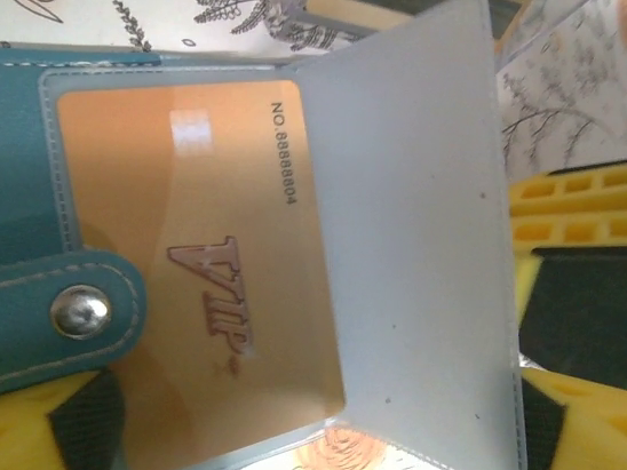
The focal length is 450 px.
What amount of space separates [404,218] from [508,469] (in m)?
0.05

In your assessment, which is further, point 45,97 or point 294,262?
point 294,262

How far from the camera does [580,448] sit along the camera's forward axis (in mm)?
66

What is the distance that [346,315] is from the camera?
11.3cm

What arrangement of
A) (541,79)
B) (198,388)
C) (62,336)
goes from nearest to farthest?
(62,336) < (198,388) < (541,79)

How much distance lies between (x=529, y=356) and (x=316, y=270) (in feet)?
0.24

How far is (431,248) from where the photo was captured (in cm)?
8.8

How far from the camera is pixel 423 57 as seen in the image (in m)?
0.08

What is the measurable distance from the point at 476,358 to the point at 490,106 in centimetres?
4.5

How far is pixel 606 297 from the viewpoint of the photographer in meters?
0.12

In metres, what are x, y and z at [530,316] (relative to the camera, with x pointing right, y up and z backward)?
(0.063, -0.023, -0.131)

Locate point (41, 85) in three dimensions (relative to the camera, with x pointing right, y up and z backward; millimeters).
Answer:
(-54, 30, -85)

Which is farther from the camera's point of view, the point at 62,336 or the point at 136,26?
the point at 136,26

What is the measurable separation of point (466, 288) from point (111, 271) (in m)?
0.07

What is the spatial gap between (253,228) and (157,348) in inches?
1.34

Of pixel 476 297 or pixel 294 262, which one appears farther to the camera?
pixel 294 262

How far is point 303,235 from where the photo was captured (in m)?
0.11

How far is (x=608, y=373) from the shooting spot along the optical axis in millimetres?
126

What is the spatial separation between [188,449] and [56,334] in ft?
0.14

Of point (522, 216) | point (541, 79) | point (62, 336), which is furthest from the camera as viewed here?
point (541, 79)

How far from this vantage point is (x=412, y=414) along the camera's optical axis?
0.10 meters

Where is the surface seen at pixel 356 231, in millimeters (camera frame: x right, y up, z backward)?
(10, 1, -105)

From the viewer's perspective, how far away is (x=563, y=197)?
0.14 meters
